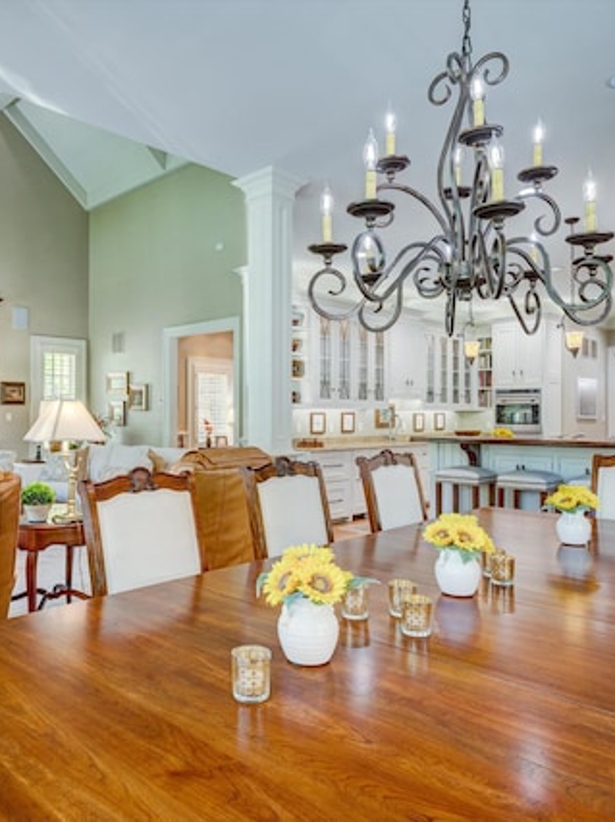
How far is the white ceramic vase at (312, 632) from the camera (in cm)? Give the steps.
Edge pixels: (306, 598), (306, 667)
Real size ≈ 12.8 cm
Apparent size = 667 − 598 = 69 px
Focal length ≈ 630 px
Depth = focal length × real size / apparent size = 630 × 12.8 / 69 = 116.9 cm
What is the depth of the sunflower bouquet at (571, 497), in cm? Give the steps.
Edge pixels: (545, 499), (598, 499)
Real size ≈ 18.6 cm
Apparent size = 598 − 545 = 53 px
Depth = focal length × real size / apparent size = 630 × 18.6 / 53 = 221.1 cm
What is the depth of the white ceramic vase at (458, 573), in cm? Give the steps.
Edge pixels: (457, 549), (457, 597)
Real size ≈ 12.6 cm
Apparent size = 597 − 549 = 48 px
Depth = focal length × real size / apparent size = 630 × 12.6 / 48 = 165.4 cm
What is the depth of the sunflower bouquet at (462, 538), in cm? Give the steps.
Edge pixels: (422, 534), (493, 542)
Real size ≈ 18.4 cm
Apparent size = √((493 − 422)² + (542 − 534)²) = 71 px
Depth = focal length × real size / apparent size = 630 × 18.4 / 71 = 163.3 cm
